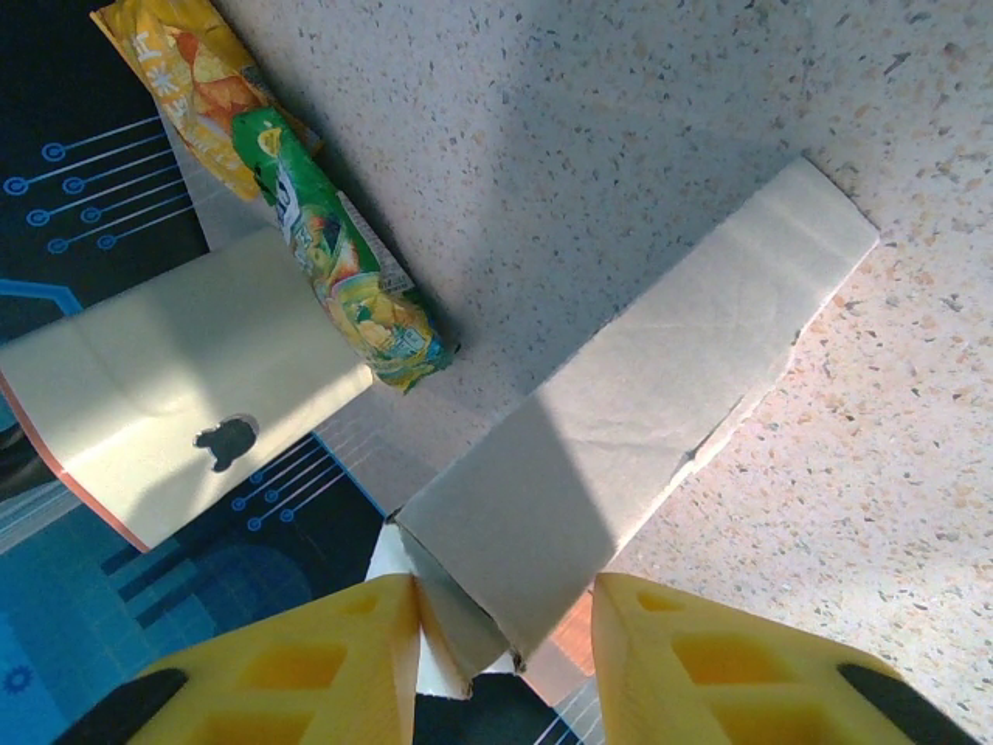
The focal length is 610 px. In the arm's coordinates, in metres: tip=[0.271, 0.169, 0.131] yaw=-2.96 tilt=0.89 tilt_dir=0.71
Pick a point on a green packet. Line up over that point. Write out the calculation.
Green packet: pixel (366, 294)
Spot straight below the gripper: (509, 602)
Offset right in the image ≈ -0.193 m
Offset up in the image ≈ -0.111 m (as if seen from straight overhead; perspective puts the point's pixel above the landing spot)
Image right, in the arm's axes = (cos(yaw), sin(yaw)) = (cos(-2.96), sin(-2.96)) = (-0.984, -0.181)
Image up, in the arm's axes = (-sin(yaw), cos(yaw)) = (0.181, -0.984)
Move = offset right · image right + offset up · image up = -0.193 · (-0.984, -0.181) + (-0.111) · (0.181, -0.984) = (0.170, 0.144) m
Goal = tip + move = (0.271, 0.169) + (0.170, 0.144) = (0.441, 0.313) m
Length of the move = √(0.170² + 0.144²) = 0.223 m
Lined up before moving (within 0.02 m)? 0.223 ≥ 0.02, so no
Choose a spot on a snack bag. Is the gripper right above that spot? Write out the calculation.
Snack bag: pixel (177, 45)
Spot straight below the gripper: (509, 602)
Offset right in the image ≈ -0.336 m
Offset up in the image ≈ -0.028 m (as if seen from straight overhead; perspective puts the point's pixel above the landing spot)
Image right, in the arm's axes = (cos(yaw), sin(yaw)) = (cos(-2.96), sin(-2.96)) = (-0.984, -0.181)
Image up, in the arm's axes = (-sin(yaw), cos(yaw)) = (0.181, -0.984)
Move = offset right · image right + offset up · image up = -0.336 · (-0.984, -0.181) + (-0.028) · (0.181, -0.984) = (0.326, 0.088) m
Goal = tip + move = (0.271, 0.169) + (0.326, 0.088) = (0.597, 0.257) m
Length of the move = √(0.326² + 0.088²) = 0.338 m
Lined up (within 0.02 m)? 0.338 ≥ 0.02, so no
